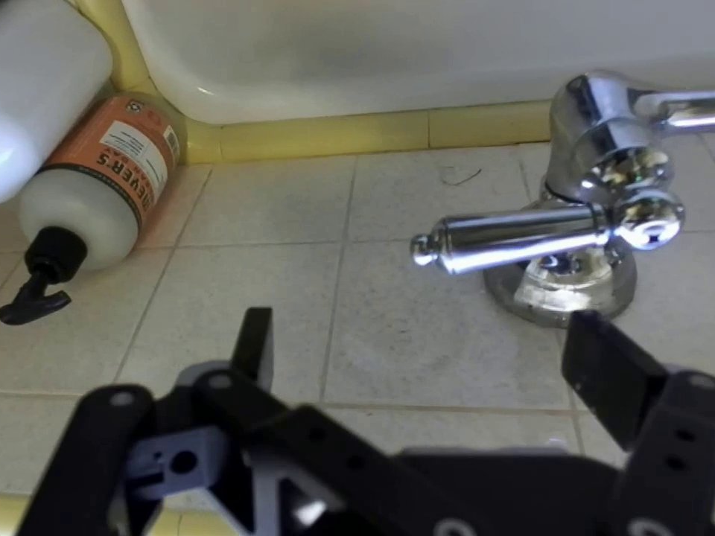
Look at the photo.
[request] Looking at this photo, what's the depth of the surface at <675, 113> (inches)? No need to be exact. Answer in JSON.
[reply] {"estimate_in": 8}
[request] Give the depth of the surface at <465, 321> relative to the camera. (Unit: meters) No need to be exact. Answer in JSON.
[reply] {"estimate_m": 0.28}
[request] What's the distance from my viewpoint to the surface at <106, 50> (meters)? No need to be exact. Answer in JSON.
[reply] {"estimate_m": 0.34}
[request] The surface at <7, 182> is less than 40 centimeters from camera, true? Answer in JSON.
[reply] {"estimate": true}
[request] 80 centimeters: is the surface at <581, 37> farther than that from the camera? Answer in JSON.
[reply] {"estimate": false}
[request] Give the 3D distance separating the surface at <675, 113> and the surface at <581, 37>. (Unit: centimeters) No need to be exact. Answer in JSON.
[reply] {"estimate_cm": 19}
